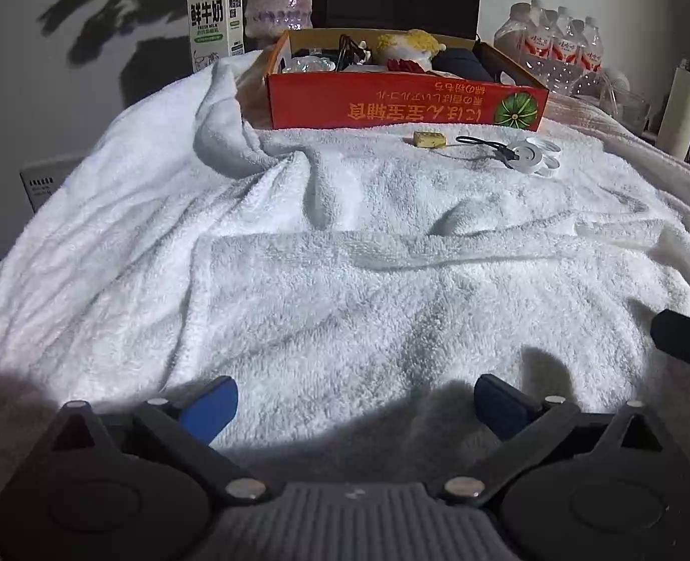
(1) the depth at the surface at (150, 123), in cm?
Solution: 32.6 centimeters from the camera.
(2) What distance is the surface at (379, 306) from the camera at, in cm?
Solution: Roughly 18.9 centimeters from the viewpoint.
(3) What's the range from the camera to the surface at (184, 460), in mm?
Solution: It's roughly 66 millimeters from the lens.
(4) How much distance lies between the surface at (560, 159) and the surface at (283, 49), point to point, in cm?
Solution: The distance is about 37.1 centimeters.
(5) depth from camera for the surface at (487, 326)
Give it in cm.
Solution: About 17.3 centimeters from the camera.
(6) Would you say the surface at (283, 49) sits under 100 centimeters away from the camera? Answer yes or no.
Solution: yes
